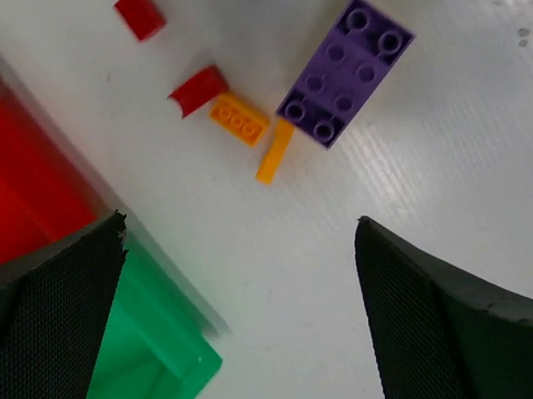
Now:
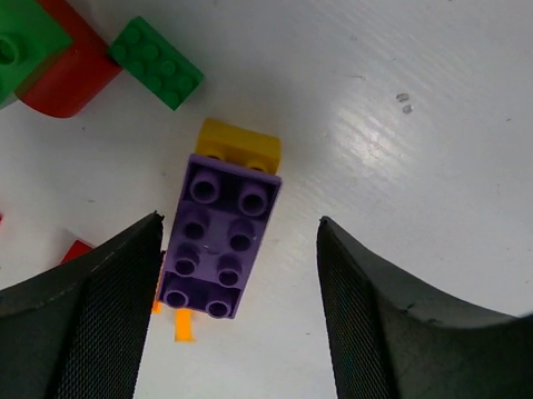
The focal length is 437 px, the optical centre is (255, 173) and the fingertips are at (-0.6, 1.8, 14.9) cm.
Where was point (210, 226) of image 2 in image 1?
[348, 55]
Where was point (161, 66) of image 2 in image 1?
out of view
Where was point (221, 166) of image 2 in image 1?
[376, 9]
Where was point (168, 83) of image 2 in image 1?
out of view
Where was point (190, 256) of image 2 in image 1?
[323, 75]
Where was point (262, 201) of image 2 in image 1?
[397, 43]
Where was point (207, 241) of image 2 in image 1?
[341, 66]
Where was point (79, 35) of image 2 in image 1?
out of view
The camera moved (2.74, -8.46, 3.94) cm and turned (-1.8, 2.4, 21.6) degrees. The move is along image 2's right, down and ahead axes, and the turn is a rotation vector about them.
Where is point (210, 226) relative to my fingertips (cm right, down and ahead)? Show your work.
In image 1: (348, 55)
Lens distortion: small
Corrected for the turn = (348, 55) rotated by (1.8, -2.4, -21.6) degrees = (278, 18)
Shift in y = 18 − 226 = -208 px
Pixels from centre = 18 − 173 = -155 px
Depth = (focal length × move down − pixels from centre × move ahead) / shift = (437 × (-8.46) − (-155) × 3.94) / (-208) = (-3697.02 − (-610.7)) / (-208) = -3086.32 / (-208) = 14.8 cm
Right of the camera = (x − centre x) × depth / focal length = (210 − 255) × 14.8 / 437 = -1.5 cm
Down from the camera = (y − centre y) × depth / focal length = (226 − 173) × 14.8 / 437 = 1.8 cm
From the fingertips = (right, down, depth) − fingertips = (-1.5, 1.8, 14.8) − (-0.6, 1.8, 14.9) = (-0.9, 0.0, -0.1) cm
Between the fingers? yes
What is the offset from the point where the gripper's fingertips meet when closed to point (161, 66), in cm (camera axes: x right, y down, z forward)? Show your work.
In image 1: out of view, so can't triangulate
Depth by eye ≈ 15.4 cm
Right of the camera = (x − centre x) × depth / focal length = (161 − 255) × 15.4 / 437 = -3.3 cm
Down from the camera = (y − centre y) × depth / focal length = (66 − 173) × 15.4 / 437 = -3.8 cm
From the fingertips = (right, down, depth) − fingertips = (-3.3, -3.8, 15.4) − (-0.6, 1.8, 14.9) = (-2.7, -5.6, 0.5) cm
Between the fingers? no
